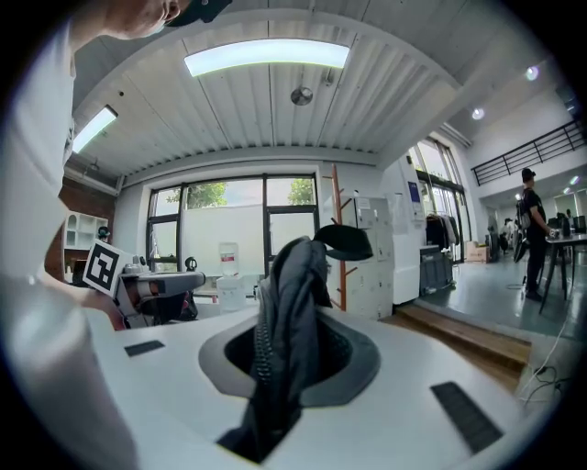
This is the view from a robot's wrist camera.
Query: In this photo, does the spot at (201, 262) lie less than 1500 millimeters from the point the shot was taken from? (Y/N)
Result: N
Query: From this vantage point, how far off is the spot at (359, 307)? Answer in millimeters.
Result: roughly 1660 millimeters
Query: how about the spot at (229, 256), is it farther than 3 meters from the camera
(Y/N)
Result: N
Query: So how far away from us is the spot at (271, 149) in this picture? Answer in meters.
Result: roughly 2.085 meters
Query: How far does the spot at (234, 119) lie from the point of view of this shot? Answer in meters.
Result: roughly 1.446 meters
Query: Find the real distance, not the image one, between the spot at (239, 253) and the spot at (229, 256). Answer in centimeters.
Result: roughly 57.5 centimeters
